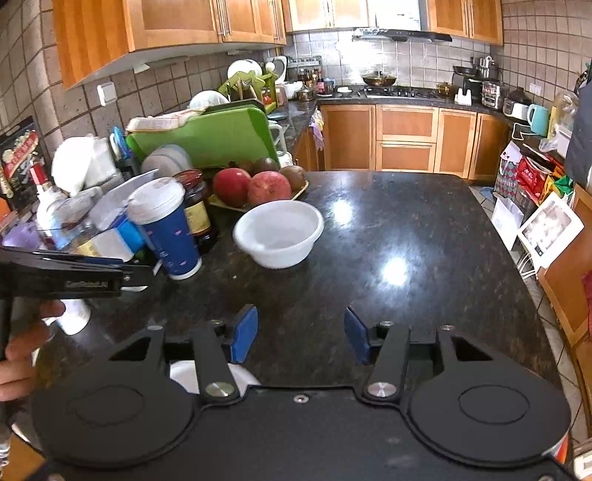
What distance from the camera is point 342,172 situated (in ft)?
2.132

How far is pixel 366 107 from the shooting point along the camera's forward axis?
7.305ft

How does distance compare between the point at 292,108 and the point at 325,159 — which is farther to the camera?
the point at 325,159

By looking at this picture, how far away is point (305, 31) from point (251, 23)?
119.5 centimetres

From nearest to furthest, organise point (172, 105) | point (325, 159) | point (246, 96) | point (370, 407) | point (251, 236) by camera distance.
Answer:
1. point (370, 407)
2. point (251, 236)
3. point (172, 105)
4. point (246, 96)
5. point (325, 159)

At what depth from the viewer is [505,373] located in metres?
0.050

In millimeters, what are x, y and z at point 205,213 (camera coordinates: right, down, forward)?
(-165, -49, 442)

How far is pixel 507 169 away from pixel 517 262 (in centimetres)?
86.3

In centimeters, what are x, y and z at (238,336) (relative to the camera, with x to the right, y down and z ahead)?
(-2.4, 3.4, 9.6)

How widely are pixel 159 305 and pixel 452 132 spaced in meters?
2.706

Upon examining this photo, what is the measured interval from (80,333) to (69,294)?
1.065ft

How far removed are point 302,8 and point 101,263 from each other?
2784 millimetres

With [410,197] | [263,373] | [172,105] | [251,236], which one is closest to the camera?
[263,373]

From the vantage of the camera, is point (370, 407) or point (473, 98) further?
point (473, 98)

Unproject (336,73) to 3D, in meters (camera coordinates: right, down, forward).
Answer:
(0.348, -1.826, 2.571)

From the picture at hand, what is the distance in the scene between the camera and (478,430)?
3.6 cm

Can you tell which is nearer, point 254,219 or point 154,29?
point 254,219

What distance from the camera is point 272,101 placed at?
6.597ft

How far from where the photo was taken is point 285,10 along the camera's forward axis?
190.3cm

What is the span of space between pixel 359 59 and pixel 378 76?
1.224ft

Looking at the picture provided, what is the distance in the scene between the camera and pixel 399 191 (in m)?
0.561

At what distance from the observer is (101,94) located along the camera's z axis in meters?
0.717

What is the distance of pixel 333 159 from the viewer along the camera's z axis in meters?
2.628
